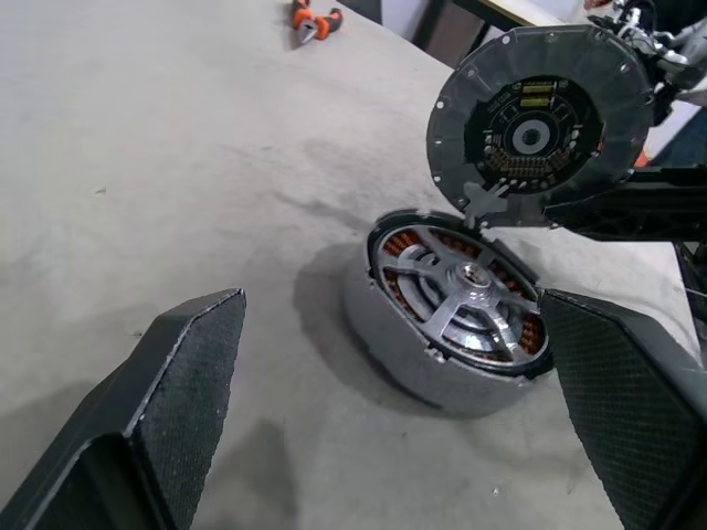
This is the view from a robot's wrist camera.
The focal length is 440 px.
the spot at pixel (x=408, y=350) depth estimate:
0.143 m
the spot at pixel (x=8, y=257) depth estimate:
0.134 m
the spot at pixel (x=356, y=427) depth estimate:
0.137 m
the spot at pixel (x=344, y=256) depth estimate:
0.198 m
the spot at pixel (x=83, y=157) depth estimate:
0.179 m
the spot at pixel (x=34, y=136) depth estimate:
0.177 m
